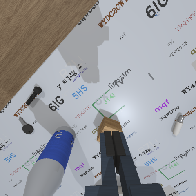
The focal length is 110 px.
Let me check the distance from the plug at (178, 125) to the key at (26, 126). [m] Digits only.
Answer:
0.316
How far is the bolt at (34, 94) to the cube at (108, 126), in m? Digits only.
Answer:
0.149
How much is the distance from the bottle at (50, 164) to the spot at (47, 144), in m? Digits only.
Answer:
0.049
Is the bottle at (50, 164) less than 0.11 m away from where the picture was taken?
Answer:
no
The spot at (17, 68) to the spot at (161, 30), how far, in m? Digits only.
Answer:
0.911
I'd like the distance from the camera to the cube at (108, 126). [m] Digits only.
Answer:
0.202
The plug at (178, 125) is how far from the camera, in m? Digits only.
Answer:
0.227
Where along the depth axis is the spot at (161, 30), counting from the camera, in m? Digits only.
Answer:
0.184
